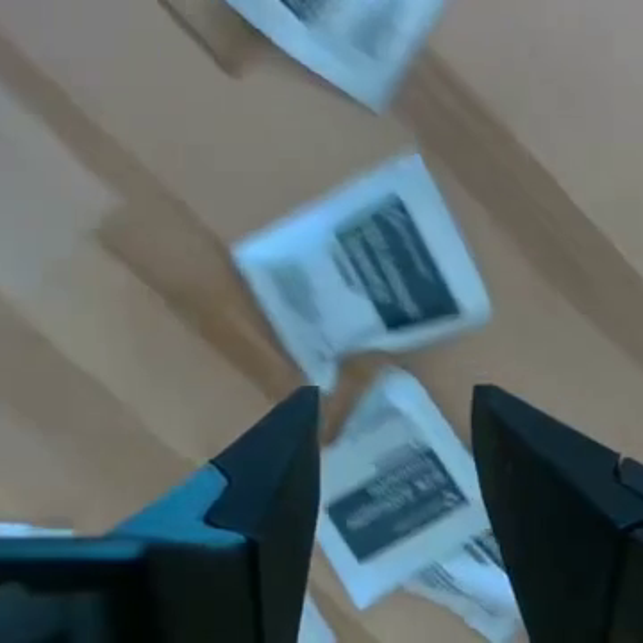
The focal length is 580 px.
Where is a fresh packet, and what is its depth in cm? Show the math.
Pixel: (359, 270)
Edges: (271, 325), (458, 231)
Span in pixels = √((458 - 271)² + (325 - 231)²) = 209 px
Physical span ≈ 5.7 cm
Depth = focal length × physical span / span in pixels = 580 × 5.7 / 209 = 15.8 cm
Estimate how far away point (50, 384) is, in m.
0.167
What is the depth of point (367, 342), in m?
0.163
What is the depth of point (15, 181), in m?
0.158
